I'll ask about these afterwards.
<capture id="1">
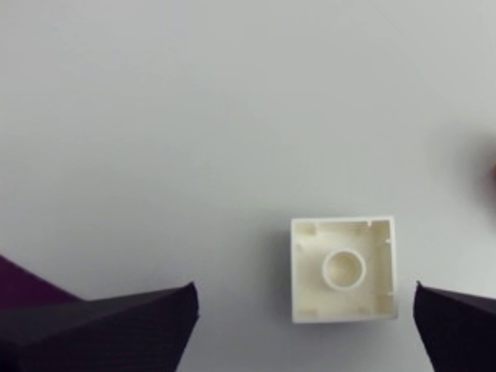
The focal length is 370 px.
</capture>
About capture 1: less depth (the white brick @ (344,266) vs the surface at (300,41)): the white brick @ (344,266)
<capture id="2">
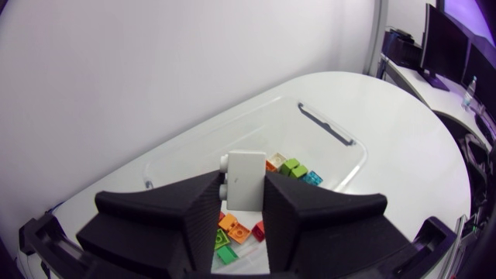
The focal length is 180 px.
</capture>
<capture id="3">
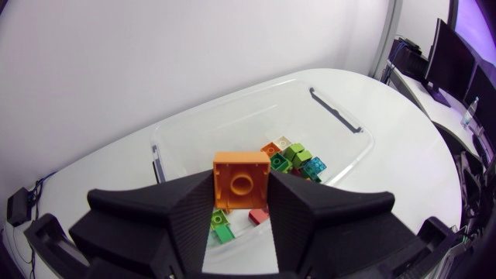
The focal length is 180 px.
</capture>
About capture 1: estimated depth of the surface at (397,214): 12.7cm
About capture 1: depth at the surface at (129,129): 15.7cm
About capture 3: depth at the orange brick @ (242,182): 10.0cm
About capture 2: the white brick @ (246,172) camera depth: 9.7cm
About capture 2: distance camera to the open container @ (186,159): 25.7cm
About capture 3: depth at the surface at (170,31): 36.4cm
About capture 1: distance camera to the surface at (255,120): 14.7cm
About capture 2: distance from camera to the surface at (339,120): 49.6cm
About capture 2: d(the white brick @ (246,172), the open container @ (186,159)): 18.4cm
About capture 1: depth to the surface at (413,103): 13.7cm
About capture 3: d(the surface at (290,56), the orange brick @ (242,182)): 66.1cm
